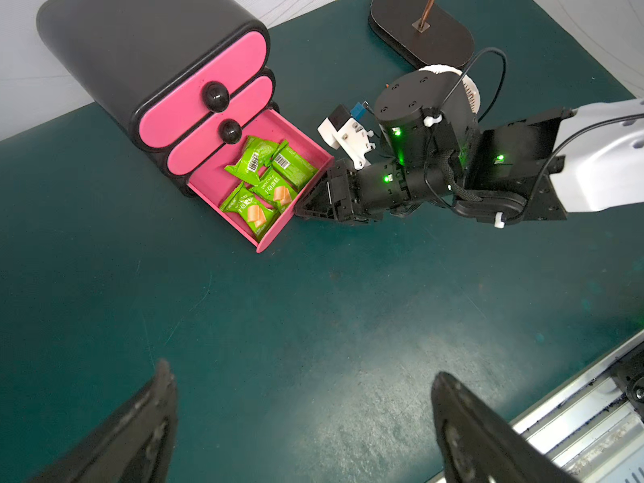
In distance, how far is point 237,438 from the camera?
0.34m

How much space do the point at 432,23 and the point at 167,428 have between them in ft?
2.18

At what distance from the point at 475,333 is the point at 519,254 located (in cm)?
13.3

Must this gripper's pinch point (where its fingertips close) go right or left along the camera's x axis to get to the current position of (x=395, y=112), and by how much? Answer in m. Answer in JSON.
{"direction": "right", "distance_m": 0.068}

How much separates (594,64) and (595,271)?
15.02 inches

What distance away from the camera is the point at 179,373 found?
35.7 cm

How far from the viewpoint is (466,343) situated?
0.38 m

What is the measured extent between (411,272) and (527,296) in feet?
0.54

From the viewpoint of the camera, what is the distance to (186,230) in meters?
0.41

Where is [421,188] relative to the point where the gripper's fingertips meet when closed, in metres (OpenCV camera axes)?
(0.101, -0.097, 0.171)

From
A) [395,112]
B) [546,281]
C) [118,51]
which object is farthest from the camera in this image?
[546,281]

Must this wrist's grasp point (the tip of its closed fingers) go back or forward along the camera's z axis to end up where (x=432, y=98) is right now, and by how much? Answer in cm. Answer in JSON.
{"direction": "forward", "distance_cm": 12.6}

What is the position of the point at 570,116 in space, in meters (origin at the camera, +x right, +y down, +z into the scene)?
(0.195, -0.093, 0.222)

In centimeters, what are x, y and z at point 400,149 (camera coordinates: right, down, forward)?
(7.2, -8.0, 25.4)

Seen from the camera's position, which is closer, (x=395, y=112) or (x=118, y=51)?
(x=395, y=112)

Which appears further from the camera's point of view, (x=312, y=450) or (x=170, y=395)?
(x=312, y=450)

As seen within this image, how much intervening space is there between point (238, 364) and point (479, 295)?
1.147 ft

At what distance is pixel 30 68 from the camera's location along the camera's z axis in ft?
1.24

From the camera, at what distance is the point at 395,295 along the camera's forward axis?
39.5cm

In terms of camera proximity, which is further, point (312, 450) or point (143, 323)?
point (143, 323)

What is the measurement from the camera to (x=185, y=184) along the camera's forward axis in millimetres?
366

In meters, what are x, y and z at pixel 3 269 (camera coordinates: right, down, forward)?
(-0.481, 0.040, 0.380)

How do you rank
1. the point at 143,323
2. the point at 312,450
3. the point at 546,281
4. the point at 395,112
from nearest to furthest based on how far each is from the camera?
the point at 395,112 < the point at 312,450 < the point at 143,323 < the point at 546,281

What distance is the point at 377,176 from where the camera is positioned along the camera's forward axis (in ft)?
0.98

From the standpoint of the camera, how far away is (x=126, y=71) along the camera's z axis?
26.3cm

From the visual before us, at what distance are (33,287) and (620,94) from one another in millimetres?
1014

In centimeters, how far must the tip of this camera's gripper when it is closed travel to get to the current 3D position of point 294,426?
30.7
